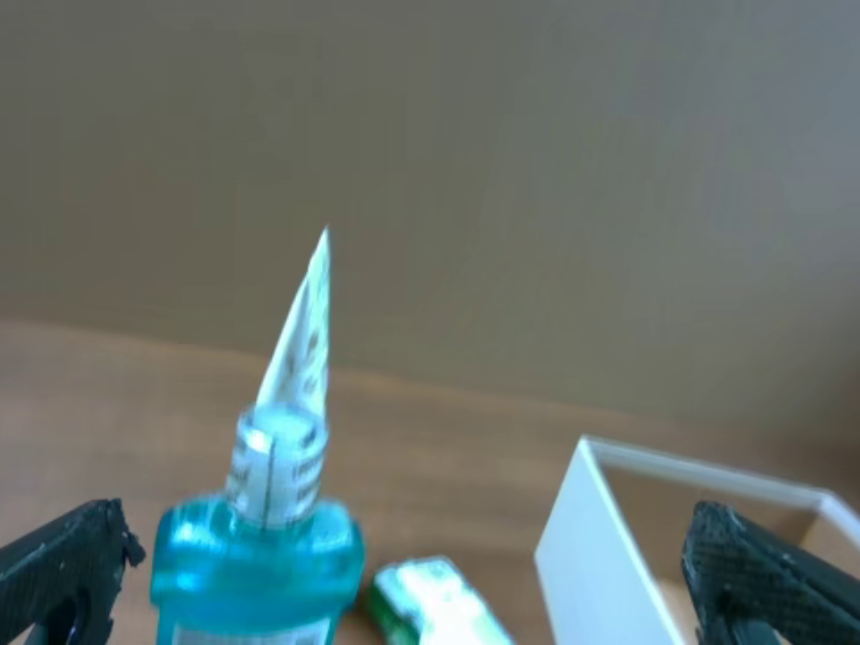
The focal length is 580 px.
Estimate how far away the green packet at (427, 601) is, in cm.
33.9
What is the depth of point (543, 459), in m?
0.56
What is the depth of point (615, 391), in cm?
70.5
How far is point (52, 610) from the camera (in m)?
0.08
